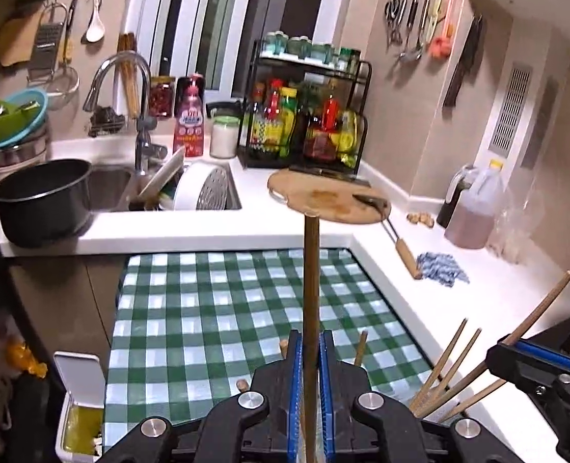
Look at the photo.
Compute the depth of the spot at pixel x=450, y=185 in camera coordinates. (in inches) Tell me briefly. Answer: It's 30 inches away.
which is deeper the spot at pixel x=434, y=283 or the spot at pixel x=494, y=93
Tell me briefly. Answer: The spot at pixel x=494, y=93 is the farther one.
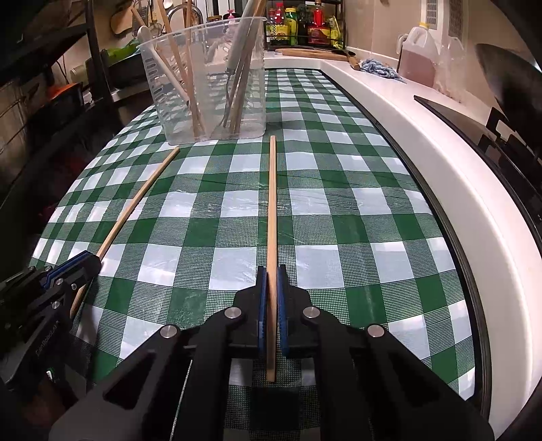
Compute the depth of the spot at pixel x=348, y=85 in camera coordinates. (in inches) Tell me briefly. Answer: It's 13 inches away.
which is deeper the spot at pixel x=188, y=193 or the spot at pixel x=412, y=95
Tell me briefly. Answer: The spot at pixel x=412, y=95 is the farther one.
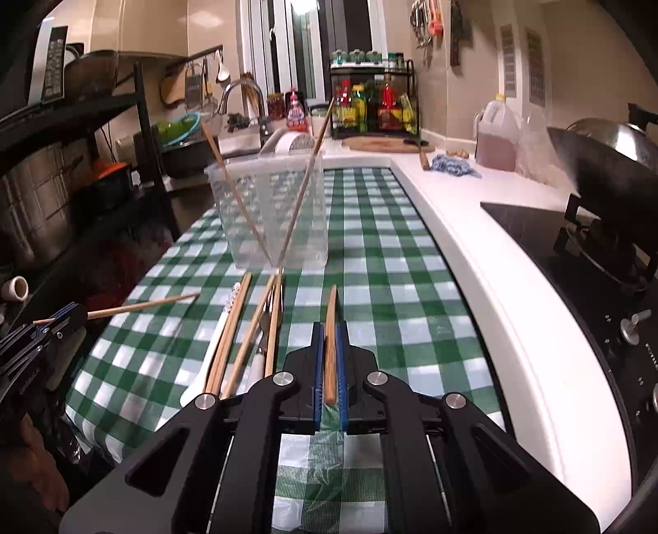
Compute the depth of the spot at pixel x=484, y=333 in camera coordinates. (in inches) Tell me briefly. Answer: It's 8 inches away.
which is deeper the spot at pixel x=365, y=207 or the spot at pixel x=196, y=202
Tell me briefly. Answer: The spot at pixel x=196, y=202 is the farther one.
